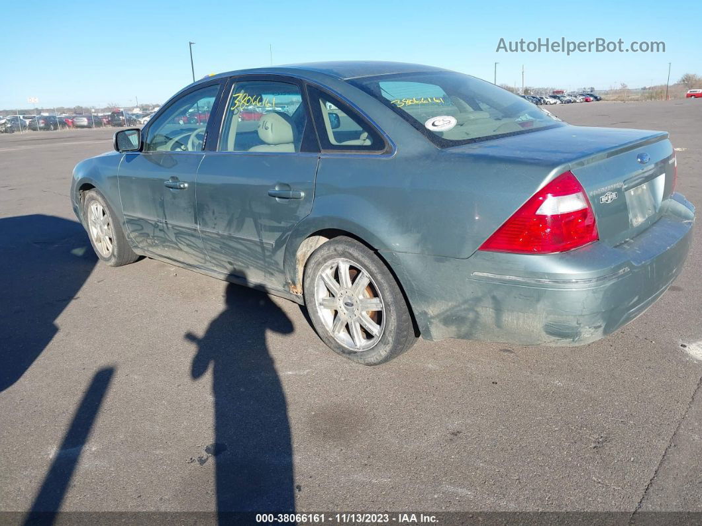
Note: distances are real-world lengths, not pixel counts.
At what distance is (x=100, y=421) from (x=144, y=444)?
369 millimetres

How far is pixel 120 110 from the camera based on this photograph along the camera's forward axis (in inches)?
2127

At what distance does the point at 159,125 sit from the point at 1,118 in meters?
48.9

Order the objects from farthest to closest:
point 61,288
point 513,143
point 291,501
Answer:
point 61,288 → point 513,143 → point 291,501

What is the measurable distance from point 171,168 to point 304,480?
2770 millimetres

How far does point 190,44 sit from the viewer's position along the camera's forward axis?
35937 mm

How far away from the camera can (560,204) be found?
2621 mm

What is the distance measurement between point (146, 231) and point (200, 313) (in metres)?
0.96

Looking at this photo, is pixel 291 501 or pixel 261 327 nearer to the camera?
pixel 291 501

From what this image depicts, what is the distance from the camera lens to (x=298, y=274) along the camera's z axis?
12.1ft

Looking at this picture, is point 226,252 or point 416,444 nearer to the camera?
point 416,444

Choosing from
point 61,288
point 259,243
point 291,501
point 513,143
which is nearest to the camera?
point 291,501

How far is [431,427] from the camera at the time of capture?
2824 millimetres

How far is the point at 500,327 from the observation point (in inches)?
111

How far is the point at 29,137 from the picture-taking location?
35.8 metres

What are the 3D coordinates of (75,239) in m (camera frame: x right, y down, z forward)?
(-3.23, -0.27, 6.93)

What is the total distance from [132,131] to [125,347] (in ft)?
7.13

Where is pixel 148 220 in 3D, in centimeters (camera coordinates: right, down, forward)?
(-163, -34, 478)

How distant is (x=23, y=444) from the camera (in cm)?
283

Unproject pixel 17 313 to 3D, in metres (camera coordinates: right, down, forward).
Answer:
(-2.57, 0.39, 4.56)

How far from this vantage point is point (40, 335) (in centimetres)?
412

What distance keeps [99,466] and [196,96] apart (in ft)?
9.41

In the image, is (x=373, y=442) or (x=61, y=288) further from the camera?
(x=61, y=288)
